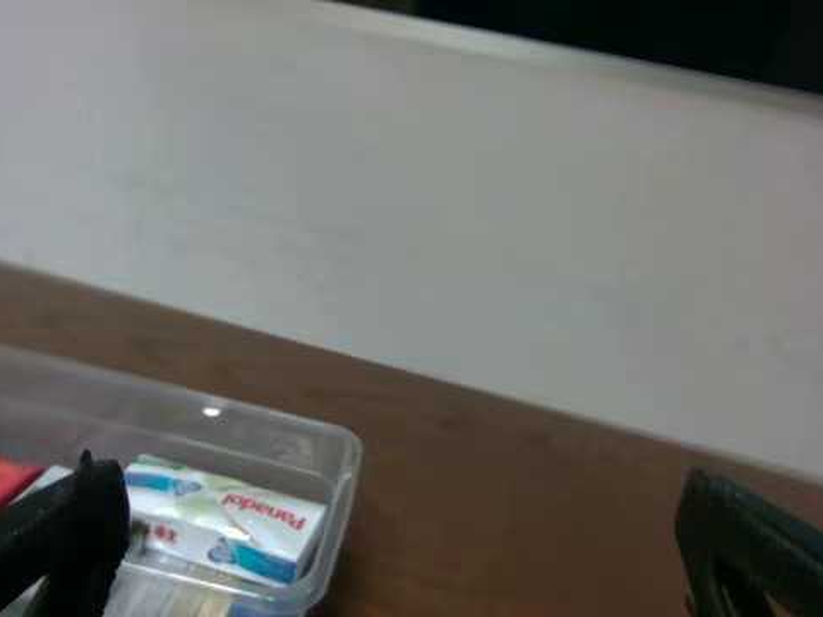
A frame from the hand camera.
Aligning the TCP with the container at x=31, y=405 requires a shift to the left.
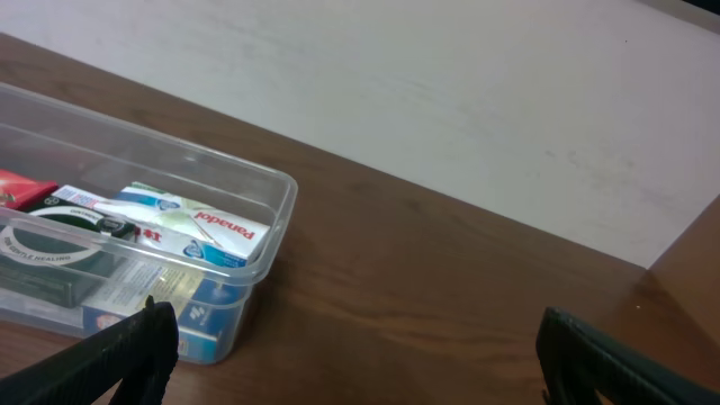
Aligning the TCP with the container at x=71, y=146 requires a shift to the left.
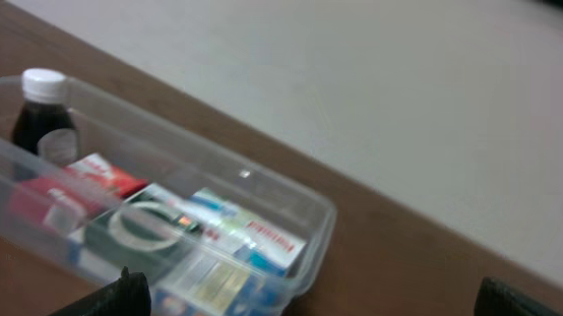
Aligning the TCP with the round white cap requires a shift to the left.
